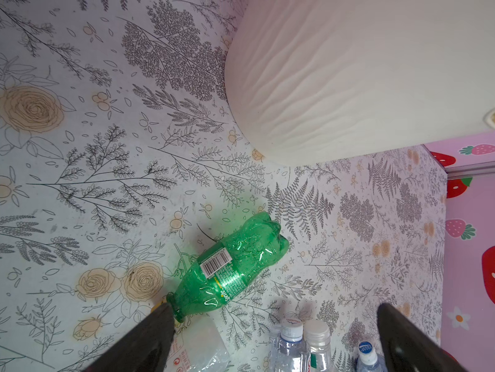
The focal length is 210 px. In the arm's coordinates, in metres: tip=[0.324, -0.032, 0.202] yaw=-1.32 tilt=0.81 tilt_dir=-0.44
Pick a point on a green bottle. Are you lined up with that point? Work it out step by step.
Green bottle: at (229, 265)
Going straight down, the gripper lands at: (192, 263)
Offset right in the picture ≈ 0.032 m
Offset up in the picture ≈ -0.002 m
Picture right, in the arm's axes = (cos(yaw), sin(yaw)) = (cos(-1.32), sin(-1.32)) = (0.248, -0.969)
Picture up, in the arm's axes = (-sin(yaw), cos(yaw)) = (0.969, 0.248)
Move = offset right · picture right + offset up · picture up = 0.032 · (0.248, -0.969) + (-0.002) · (0.969, 0.248) = (0.006, -0.032) m
New position = tip + move = (0.324, -0.032) + (0.006, -0.032) = (0.330, -0.064) m
Distance to move = √(0.006² + (-0.032)²) = 0.033 m
Lined up (within 0.02 m)? 0.033 ≥ 0.02, so no
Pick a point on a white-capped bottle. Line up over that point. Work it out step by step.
White-capped bottle: at (290, 352)
Going straight down, the gripper lands at: (192, 263)
Offset right in the picture ≈ 0.134 m
Offset up in the picture ≈ -0.124 m
Picture right, in the arm's axes = (cos(yaw), sin(yaw)) = (cos(-1.32), sin(-1.32)) = (0.248, -0.969)
Picture up, in the arm's axes = (-sin(yaw), cos(yaw)) = (0.969, 0.248)
Move = offset right · picture right + offset up · picture up = 0.134 · (0.248, -0.969) + (-0.124) · (0.969, 0.248) = (-0.087, -0.161) m
New position = tip + move = (0.324, -0.032) + (-0.087, -0.161) = (0.237, -0.193) m
Distance to move = √((-0.087)² + (-0.161)²) = 0.183 m
Lined up to begin with (within 0.02 m)? 0.183 ≥ 0.02, so no
